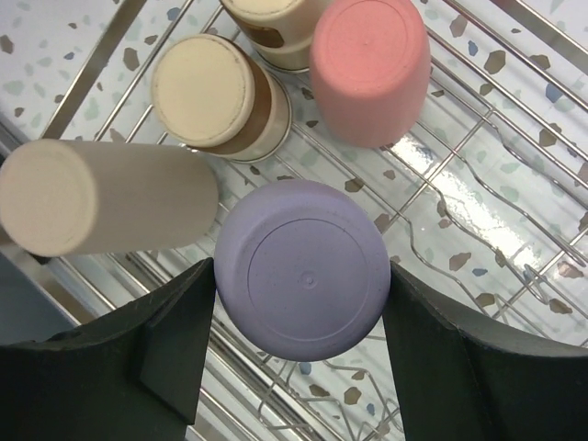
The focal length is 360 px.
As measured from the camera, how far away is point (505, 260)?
29.4 cm

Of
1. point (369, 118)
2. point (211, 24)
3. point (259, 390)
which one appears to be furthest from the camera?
point (259, 390)

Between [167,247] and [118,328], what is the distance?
0.209m

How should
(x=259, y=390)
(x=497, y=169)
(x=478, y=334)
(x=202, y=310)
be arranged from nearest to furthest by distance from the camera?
(x=478, y=334) < (x=202, y=310) < (x=497, y=169) < (x=259, y=390)

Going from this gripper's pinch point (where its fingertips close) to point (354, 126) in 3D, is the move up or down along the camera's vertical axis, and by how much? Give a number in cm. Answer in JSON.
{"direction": "up", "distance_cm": 7.9}

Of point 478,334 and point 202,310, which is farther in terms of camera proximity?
point 202,310

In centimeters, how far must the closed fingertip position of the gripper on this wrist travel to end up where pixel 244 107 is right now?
10.7

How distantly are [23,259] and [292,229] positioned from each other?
0.773 feet

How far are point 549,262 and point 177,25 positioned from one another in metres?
0.376

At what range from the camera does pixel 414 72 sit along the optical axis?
0.558ft

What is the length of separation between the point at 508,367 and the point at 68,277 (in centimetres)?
41.0

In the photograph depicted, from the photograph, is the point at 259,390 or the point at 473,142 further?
the point at 259,390

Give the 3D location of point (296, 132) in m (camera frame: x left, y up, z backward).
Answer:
(0.004, 0.080, -0.311)

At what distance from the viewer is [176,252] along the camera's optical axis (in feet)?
1.122

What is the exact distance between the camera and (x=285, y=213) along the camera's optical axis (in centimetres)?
10.8

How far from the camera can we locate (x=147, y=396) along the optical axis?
79 mm

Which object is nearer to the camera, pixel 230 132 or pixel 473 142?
pixel 230 132

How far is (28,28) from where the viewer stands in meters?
0.344

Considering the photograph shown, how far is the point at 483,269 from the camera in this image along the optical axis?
298mm

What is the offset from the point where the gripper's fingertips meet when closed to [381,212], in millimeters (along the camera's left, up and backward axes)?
(-70, 29, -158)

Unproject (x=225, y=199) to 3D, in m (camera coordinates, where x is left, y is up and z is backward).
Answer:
(0.069, 0.024, -0.329)

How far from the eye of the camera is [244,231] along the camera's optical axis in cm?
10.8

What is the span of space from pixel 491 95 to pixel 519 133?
46mm

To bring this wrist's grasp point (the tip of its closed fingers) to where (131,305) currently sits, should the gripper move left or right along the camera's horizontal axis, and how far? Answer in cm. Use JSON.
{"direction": "left", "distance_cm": 4.4}

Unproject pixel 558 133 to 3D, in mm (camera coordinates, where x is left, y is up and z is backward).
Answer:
(-199, 72, -277)

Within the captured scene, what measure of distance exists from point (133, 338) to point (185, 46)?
0.186m

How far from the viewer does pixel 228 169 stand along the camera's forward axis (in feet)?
1.067
